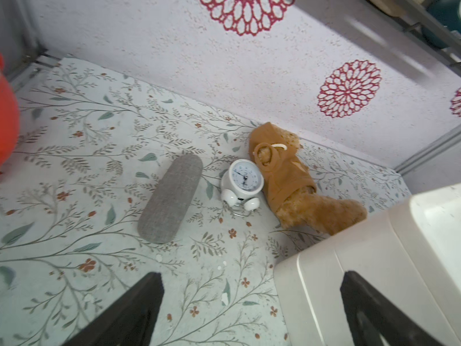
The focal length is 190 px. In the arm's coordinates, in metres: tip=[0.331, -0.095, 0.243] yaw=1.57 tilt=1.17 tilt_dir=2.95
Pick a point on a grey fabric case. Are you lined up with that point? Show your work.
Grey fabric case: at (170, 197)
Going straight down, the gripper lands at: (185, 314)
Gap right in the picture ≈ -0.059 m
Gap up in the picture ≈ 0.141 m
Picture right, in the arm's axes = (cos(yaw), sin(yaw)) = (cos(1.57), sin(1.57)) = (0.001, 1.000)
Picture up, in the arm's axes = (-sin(yaw), cos(yaw)) = (-1.000, 0.001)
Move = gap right × picture right + gap up × picture up = -0.059 × (0.001, 1.000) + 0.141 × (-1.000, 0.001) = (-0.141, -0.059) m
New position = tip + move = (0.331, -0.095) + (-0.141, -0.059) = (0.190, -0.154) m
Distance to move = √((-0.141)² + (-0.059)²) = 0.153 m
Lined up (within 0.02 m)? 0.153 ≥ 0.02, so no
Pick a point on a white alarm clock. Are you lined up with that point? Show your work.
White alarm clock: at (243, 182)
Going straight down, the gripper lands at: (185, 314)
Gap right in the picture ≈ 0.060 m
Gap up in the picture ≈ 0.195 m
Picture right, in the arm's axes = (cos(yaw), sin(yaw)) = (cos(1.57), sin(1.57)) = (0.001, 1.000)
Picture up, in the arm's axes = (-sin(yaw), cos(yaw)) = (-1.000, 0.001)
Move = gap right × picture right + gap up × picture up = 0.060 × (0.001, 1.000) + 0.195 × (-1.000, 0.001) = (-0.195, 0.060) m
New position = tip + move = (0.331, -0.095) + (-0.195, 0.060) = (0.136, -0.035) m
Distance to move = √((-0.195)² + 0.060²) = 0.204 m
Lined up (within 0.02 m)? 0.204 ≥ 0.02, so no
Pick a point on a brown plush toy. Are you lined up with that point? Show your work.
Brown plush toy: at (289, 179)
Going straight down, the gripper lands at: (185, 314)
Gap right in the picture ≈ 0.147 m
Gap up in the picture ≈ 0.207 m
Picture right, in the arm's axes = (cos(yaw), sin(yaw)) = (cos(1.57), sin(1.57)) = (0.001, 1.000)
Picture up, in the arm's axes = (-sin(yaw), cos(yaw)) = (-1.000, 0.001)
Move = gap right × picture right + gap up × picture up = 0.147 × (0.001, 1.000) + 0.207 × (-1.000, 0.001) = (-0.207, 0.147) m
New position = tip + move = (0.331, -0.095) + (-0.207, 0.147) = (0.124, 0.052) m
Distance to move = √((-0.207)² + 0.147²) = 0.254 m
Lined up (within 0.02 m)? 0.254 ≥ 0.02, so no
